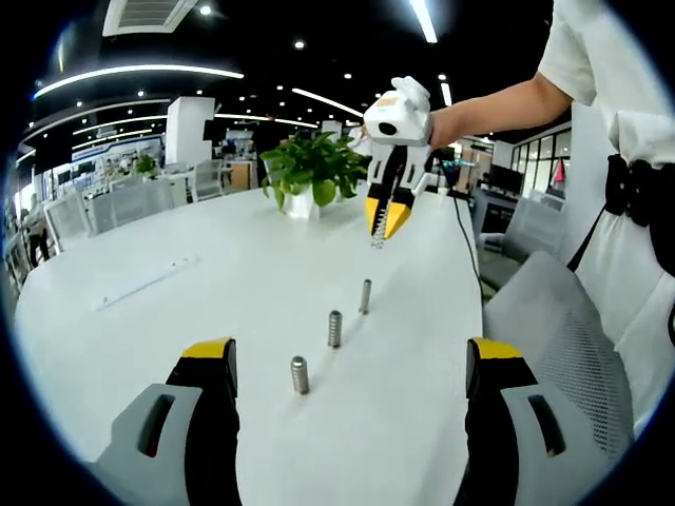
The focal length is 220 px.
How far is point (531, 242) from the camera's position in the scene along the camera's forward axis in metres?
1.239

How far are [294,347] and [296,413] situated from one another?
9.7 centimetres

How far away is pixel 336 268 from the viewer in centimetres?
46.6

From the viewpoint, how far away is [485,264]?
1278 mm

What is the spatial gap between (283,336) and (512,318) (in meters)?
0.350

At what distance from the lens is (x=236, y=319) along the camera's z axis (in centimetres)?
29.2

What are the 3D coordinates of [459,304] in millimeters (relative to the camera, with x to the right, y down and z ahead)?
(211, 108, 374)

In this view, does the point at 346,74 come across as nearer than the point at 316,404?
No

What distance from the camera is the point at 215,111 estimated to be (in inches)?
186.15

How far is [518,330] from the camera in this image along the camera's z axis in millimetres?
245

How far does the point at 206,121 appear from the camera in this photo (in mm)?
2787

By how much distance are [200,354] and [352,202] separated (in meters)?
1.018

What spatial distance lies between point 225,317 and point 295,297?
12.3cm

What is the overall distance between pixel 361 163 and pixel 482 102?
501mm

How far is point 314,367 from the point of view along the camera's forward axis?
238 millimetres

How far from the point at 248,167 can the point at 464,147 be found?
548.9 cm

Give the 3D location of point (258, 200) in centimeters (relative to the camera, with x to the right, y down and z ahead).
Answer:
(-41.1, -21.6, 97.2)

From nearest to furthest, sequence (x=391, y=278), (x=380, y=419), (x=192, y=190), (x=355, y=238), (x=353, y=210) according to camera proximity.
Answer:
1. (x=380, y=419)
2. (x=391, y=278)
3. (x=355, y=238)
4. (x=353, y=210)
5. (x=192, y=190)

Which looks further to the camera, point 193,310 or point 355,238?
point 355,238

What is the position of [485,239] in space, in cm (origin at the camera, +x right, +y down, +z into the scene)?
(93.0, -4.9, 129.6)

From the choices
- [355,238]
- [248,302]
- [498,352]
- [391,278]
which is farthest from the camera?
[355,238]

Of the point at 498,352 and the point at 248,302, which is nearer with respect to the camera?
the point at 498,352

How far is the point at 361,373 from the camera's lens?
235 millimetres
